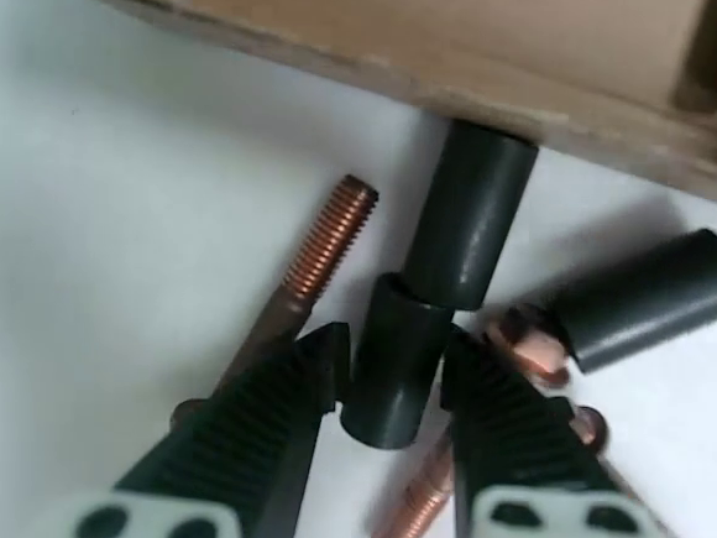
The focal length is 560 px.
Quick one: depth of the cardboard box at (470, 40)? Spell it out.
eleven centimetres

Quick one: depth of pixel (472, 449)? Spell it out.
nine centimetres

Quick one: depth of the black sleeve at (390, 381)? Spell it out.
eleven centimetres

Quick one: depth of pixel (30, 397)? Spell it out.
fourteen centimetres

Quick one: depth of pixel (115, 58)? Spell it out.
eleven centimetres

